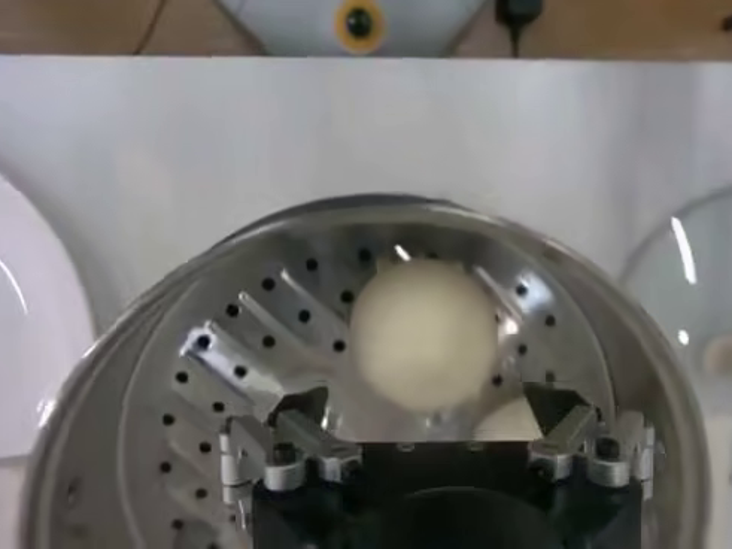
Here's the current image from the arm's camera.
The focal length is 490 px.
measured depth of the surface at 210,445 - 0.275 m.
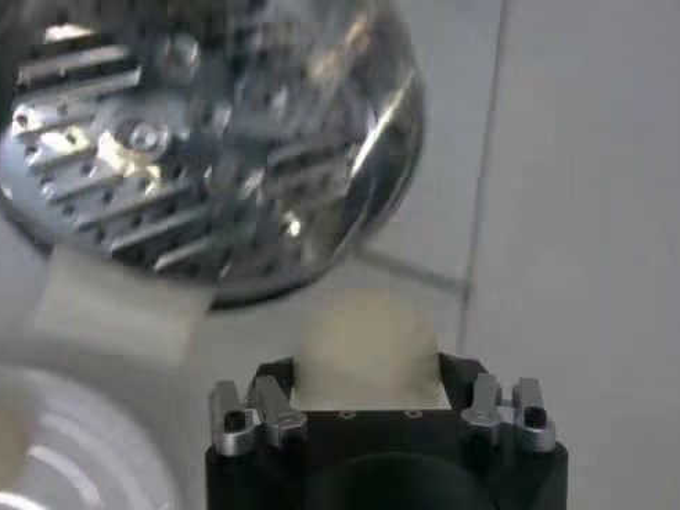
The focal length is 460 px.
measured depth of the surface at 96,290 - 0.246 m.
